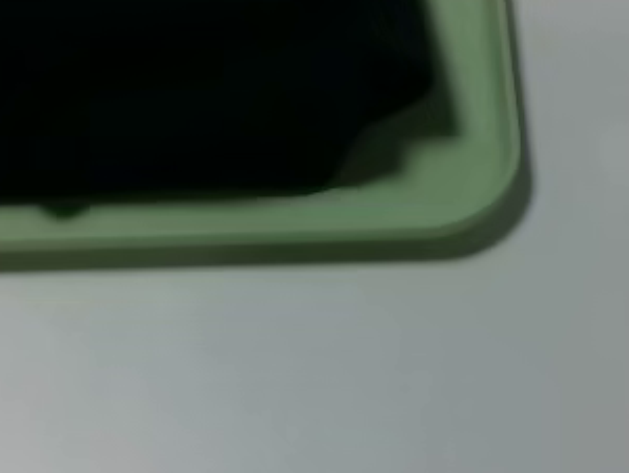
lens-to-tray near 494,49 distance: 18 in
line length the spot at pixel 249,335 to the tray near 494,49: 5 in
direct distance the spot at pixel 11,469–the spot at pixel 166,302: 3 in
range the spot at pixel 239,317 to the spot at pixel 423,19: 5 in
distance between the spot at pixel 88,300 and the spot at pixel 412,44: 5 in
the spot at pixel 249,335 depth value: 16 in
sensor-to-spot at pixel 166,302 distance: 16 in
